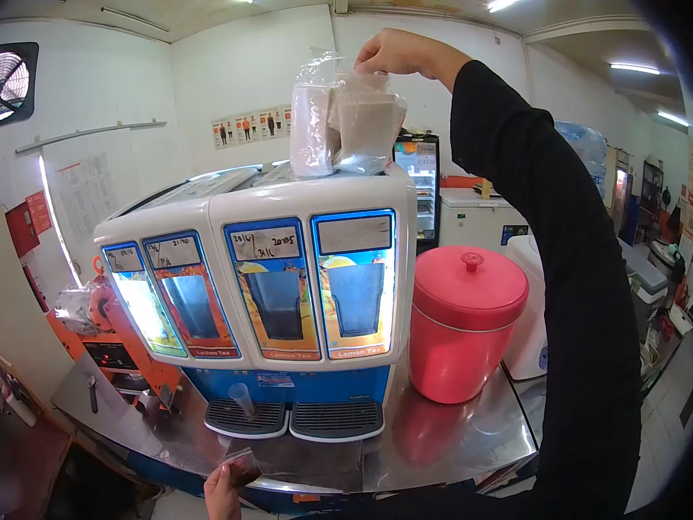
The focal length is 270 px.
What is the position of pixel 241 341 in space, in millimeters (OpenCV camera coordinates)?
(-185, 146, 435)

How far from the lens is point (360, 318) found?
0.496 metres

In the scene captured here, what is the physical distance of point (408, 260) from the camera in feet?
1.238

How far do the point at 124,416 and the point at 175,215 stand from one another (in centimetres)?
110.5

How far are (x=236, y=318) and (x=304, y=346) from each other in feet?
0.416

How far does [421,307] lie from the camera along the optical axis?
613mm

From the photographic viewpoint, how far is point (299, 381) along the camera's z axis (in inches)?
26.22

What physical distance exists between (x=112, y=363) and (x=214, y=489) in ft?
1.868

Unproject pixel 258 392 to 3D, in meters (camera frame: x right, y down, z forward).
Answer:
(-0.240, 0.373, 0.653)

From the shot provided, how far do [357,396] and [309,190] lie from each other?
59.3cm

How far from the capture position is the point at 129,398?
2.066ft

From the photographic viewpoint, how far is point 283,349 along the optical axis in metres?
0.442

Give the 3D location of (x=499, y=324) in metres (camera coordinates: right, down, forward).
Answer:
(0.380, 0.153, 0.563)

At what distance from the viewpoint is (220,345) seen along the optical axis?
0.439 m

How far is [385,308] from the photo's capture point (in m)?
0.413

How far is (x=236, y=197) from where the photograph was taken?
338 millimetres

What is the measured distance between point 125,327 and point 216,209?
1.759 feet

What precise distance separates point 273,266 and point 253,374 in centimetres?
41.9
